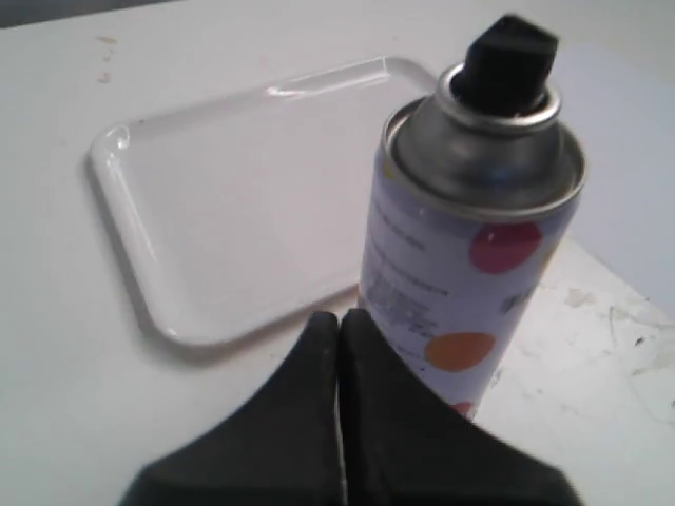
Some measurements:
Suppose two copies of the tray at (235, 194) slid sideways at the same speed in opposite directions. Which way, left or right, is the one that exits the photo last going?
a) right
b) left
a
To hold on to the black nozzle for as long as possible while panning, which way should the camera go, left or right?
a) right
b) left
a
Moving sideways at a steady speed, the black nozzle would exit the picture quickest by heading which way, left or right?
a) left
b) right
b
